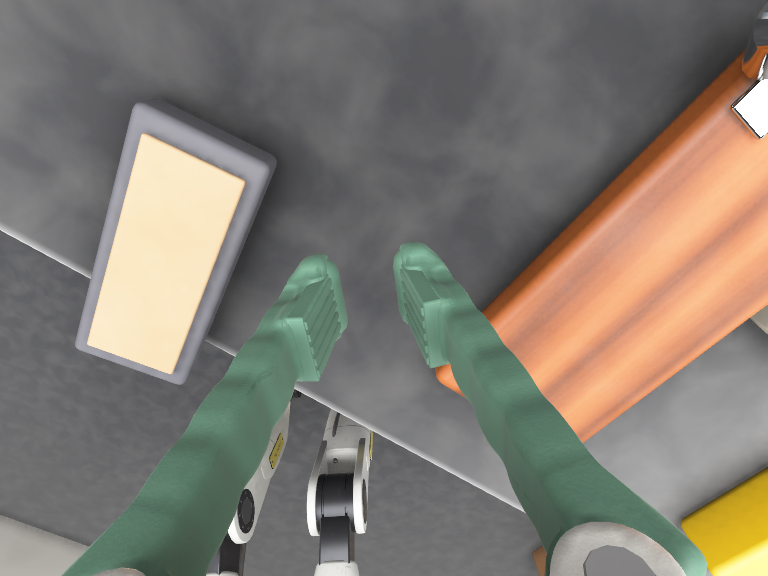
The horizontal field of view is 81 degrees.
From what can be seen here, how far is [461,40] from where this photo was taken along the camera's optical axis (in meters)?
0.194

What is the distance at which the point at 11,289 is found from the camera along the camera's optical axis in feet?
3.680

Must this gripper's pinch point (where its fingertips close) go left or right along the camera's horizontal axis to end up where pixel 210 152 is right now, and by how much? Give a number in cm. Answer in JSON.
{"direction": "left", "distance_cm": 6.9}

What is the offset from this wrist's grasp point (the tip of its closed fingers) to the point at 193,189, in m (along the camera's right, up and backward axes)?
(-0.078, 0.042, -0.021)

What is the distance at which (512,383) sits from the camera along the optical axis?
103 millimetres

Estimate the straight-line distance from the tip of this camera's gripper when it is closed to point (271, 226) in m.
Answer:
0.083

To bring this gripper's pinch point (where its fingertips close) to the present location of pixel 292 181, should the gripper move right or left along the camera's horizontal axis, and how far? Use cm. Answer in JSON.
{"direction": "left", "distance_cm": 3.9}

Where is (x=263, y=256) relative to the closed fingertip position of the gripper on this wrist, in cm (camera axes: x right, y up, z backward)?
(-5.9, 1.6, -6.4)

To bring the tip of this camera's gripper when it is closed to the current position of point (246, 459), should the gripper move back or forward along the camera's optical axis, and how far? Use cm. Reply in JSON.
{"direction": "back", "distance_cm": 6.6}

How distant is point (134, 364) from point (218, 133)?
134 mm

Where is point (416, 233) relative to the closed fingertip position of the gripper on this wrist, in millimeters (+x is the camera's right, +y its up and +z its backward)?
(22, 28, -59)

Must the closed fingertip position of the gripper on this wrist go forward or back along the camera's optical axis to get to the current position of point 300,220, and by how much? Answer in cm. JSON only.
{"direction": "forward", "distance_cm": 5.5}

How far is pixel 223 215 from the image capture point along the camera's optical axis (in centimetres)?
20.3

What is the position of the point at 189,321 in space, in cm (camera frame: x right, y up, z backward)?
(-9.9, -1.7, -23.0)

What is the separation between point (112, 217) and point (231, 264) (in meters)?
0.055

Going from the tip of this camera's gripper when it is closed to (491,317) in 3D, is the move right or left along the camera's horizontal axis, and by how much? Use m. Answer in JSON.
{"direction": "right", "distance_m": 0.063}

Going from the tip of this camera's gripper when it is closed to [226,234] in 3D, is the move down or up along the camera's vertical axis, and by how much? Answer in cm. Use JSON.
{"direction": "up", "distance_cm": 2.4}

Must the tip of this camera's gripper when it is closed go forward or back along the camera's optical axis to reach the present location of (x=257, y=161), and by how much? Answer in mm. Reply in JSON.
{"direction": "forward", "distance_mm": 20}

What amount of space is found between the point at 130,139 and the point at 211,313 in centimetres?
8.9

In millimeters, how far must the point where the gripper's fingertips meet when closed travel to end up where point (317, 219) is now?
70
